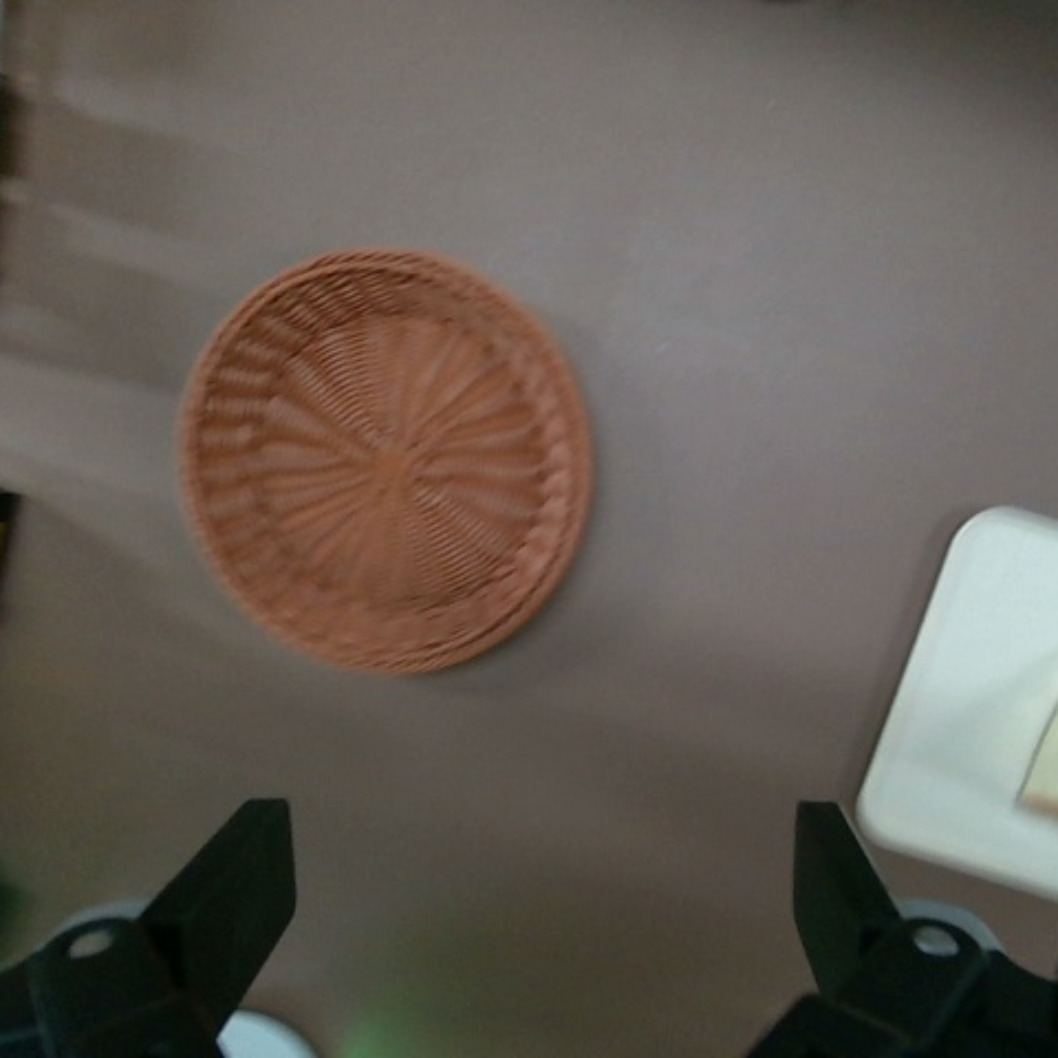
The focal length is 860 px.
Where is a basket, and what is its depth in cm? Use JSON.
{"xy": [389, 459], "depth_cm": 63.3}
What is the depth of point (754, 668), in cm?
64.6
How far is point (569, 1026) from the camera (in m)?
0.693
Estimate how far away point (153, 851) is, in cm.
69.9
